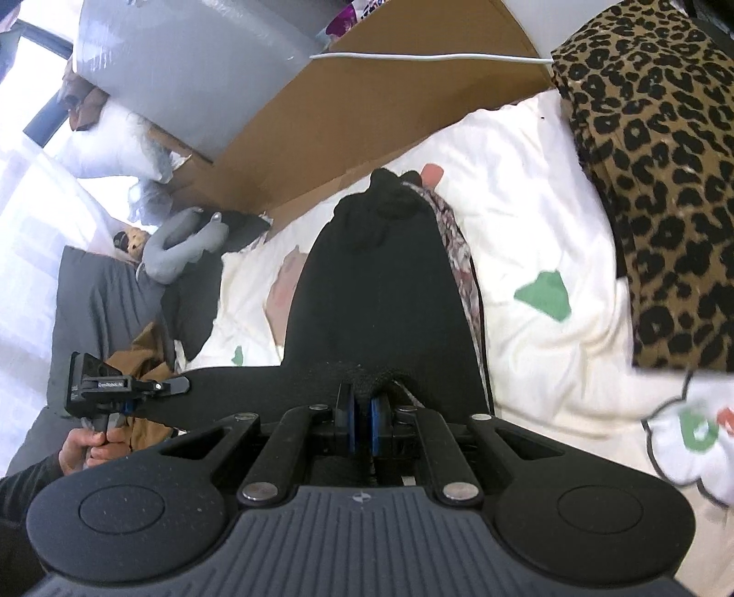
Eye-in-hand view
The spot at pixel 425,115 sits 18.5 in from the camera.
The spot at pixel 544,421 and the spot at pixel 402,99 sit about 18.8 in from each other.
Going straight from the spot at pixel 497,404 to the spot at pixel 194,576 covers 9.7 in.
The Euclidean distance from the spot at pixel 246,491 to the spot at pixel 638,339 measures 8.8 in.
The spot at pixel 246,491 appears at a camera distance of 2.2 in.
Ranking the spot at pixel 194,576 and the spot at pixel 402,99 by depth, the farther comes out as the spot at pixel 402,99.
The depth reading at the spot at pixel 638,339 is 6.4 in.
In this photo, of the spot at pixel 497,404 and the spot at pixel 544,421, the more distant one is the spot at pixel 497,404.
